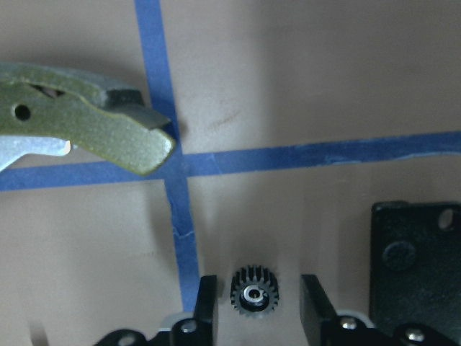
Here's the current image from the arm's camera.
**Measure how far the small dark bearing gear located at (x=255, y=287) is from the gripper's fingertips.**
0.011 m

